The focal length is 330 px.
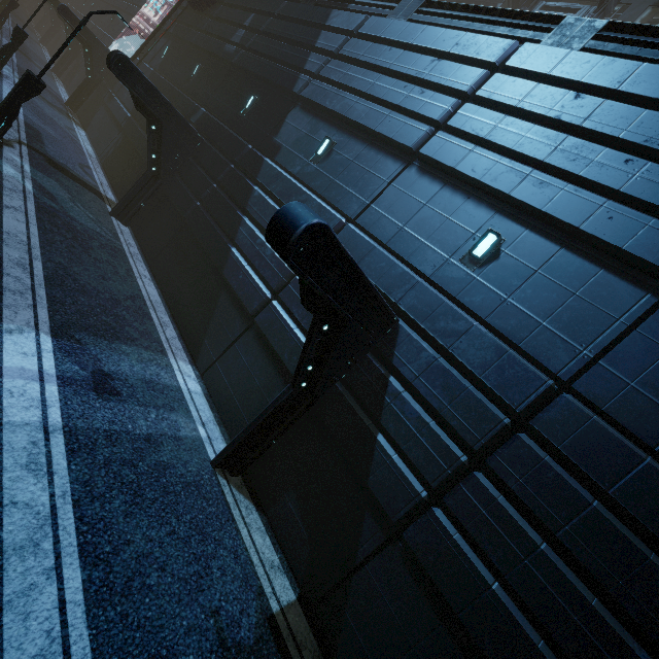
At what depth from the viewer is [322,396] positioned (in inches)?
280

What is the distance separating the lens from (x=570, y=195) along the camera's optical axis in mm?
6230

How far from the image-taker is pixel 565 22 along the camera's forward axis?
26.7 ft

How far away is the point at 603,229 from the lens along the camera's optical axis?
19.0 ft

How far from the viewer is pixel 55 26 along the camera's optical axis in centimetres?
3991

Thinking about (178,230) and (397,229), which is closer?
(397,229)

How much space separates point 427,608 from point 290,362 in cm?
510

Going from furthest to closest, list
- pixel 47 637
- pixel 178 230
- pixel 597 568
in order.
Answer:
1. pixel 178 230
2. pixel 597 568
3. pixel 47 637

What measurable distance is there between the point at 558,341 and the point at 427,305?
2323 millimetres

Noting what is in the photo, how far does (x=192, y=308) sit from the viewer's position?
10.5 m

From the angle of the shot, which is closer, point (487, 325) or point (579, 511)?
point (579, 511)

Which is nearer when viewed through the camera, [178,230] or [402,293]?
[402,293]

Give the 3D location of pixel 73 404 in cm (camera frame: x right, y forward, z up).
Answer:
(-428, 551, -125)

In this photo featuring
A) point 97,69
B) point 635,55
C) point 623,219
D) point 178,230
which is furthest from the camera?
point 97,69

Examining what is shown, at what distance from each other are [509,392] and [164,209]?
14.0 meters

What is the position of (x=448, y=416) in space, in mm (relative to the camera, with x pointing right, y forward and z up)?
(2119, 5871, -1550)

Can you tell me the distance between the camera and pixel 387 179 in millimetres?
8688

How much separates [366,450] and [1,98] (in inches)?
825

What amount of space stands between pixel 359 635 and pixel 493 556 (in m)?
2.68

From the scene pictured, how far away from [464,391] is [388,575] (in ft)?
11.2

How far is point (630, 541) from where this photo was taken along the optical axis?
4359 mm

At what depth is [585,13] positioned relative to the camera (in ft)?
66.0

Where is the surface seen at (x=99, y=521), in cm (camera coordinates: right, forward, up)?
(-310, 444, -259)
